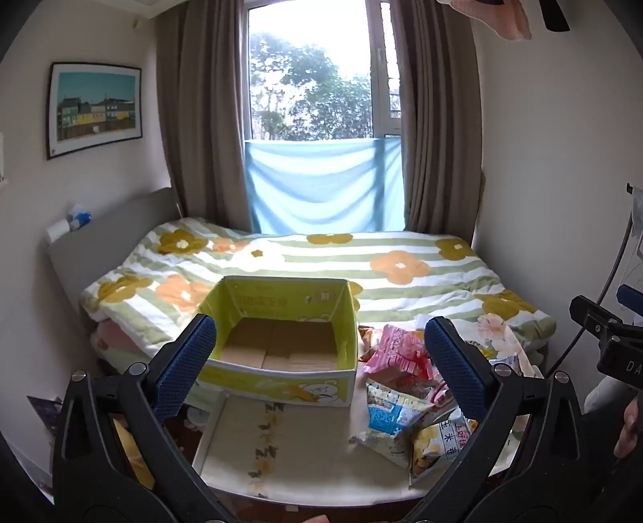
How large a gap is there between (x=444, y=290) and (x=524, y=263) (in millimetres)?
500

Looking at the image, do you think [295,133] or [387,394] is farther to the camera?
[295,133]

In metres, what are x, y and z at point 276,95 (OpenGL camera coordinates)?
(-0.321, 1.164, -1.442)

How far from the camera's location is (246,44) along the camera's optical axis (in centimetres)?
120.6

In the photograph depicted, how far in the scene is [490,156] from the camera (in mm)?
1168

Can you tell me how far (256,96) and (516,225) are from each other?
6.129 ft

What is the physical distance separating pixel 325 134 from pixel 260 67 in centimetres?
73.7

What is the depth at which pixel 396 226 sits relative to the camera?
1.689m

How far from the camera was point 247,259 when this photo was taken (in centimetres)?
130.5

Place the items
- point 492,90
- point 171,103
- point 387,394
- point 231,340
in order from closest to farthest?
point 387,394 < point 231,340 < point 492,90 < point 171,103

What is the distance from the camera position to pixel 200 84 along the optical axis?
124.0 centimetres

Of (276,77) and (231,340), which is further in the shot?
(276,77)

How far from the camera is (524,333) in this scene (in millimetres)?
625

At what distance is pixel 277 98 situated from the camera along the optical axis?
1.452 metres

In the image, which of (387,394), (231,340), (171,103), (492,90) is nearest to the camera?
(387,394)

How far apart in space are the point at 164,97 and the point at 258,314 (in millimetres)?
1766

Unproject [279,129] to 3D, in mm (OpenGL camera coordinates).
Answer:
(-298, 914, -1542)

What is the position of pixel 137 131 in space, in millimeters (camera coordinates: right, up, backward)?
(-1212, 824, -1113)

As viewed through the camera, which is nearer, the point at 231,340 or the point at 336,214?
the point at 231,340

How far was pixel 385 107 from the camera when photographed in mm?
1389

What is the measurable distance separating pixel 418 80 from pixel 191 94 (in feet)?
5.039

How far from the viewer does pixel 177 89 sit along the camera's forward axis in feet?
4.156

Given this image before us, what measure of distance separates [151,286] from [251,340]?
0.679 meters
